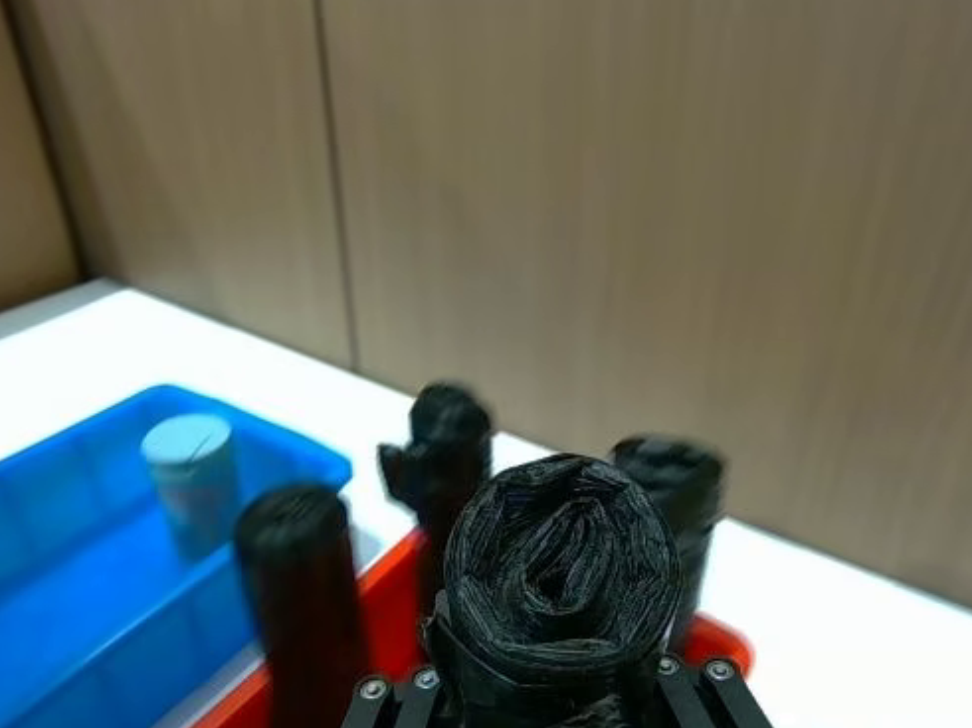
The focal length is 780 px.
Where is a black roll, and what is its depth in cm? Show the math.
Location: (547, 634)
Endpoints: (446, 581), (664, 640)
Size in the image = sqrt((664 - 446)**2 + (640 - 581)**2) = 226 px
Actual size ~ 4.2 cm
Distance = focal length * actual size / size in the image = 780 * 4.2 / 226 = 14.5 cm
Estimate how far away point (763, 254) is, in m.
0.43
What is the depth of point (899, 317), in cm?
40.6
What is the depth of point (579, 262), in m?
0.50
